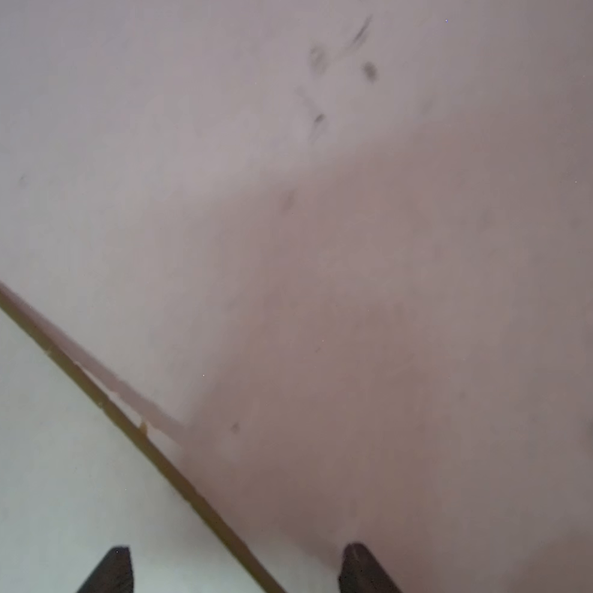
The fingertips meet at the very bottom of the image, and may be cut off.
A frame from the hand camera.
the thin sunflower stem at (x=51, y=352) horizontal side vs hand: Left.
distance from camera to the thin sunflower stem at (x=51, y=352): 14 centimetres.
wrist frame vert delta from the gripper's centerline to the thin sunflower stem at (x=51, y=352): Up by 2 centimetres.
